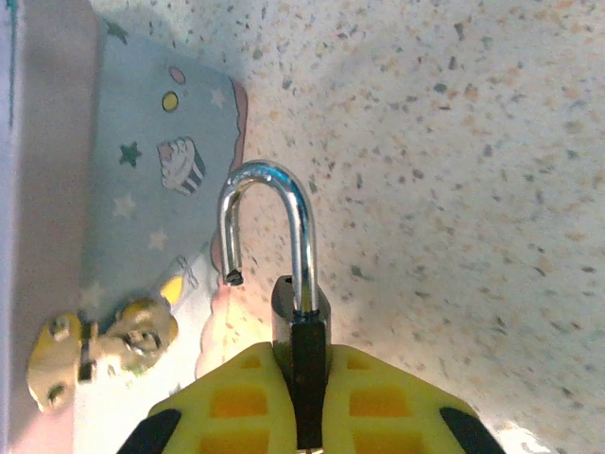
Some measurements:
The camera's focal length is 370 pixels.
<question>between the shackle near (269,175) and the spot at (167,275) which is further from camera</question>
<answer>The spot at (167,275).</answer>
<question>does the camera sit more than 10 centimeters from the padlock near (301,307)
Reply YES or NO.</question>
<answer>NO.</answer>
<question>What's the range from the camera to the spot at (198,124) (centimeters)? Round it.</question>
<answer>Approximately 11 centimeters.</answer>
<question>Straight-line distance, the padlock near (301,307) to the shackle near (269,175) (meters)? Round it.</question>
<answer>Approximately 0.03 meters.</answer>
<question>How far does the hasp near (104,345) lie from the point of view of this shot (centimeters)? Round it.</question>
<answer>Approximately 9 centimeters.</answer>
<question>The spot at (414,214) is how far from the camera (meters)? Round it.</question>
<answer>Approximately 0.11 meters.</answer>
